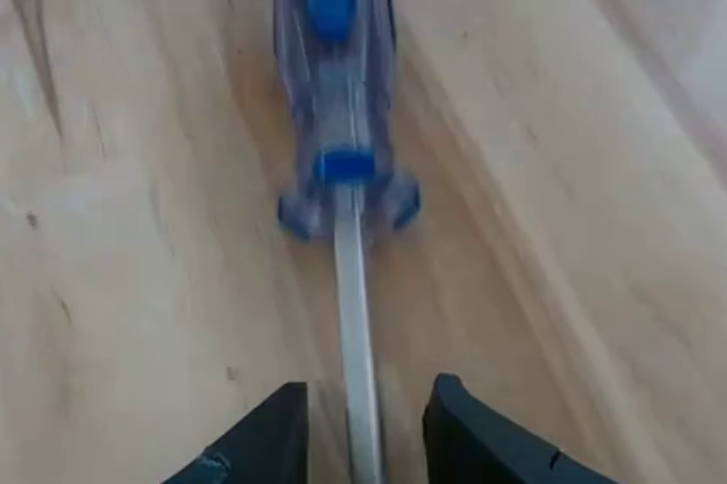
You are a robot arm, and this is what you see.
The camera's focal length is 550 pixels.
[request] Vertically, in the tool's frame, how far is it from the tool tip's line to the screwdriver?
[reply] 37 mm up.
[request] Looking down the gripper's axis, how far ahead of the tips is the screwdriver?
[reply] 19 mm.
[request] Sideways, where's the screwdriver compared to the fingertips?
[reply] 5 mm to the left.
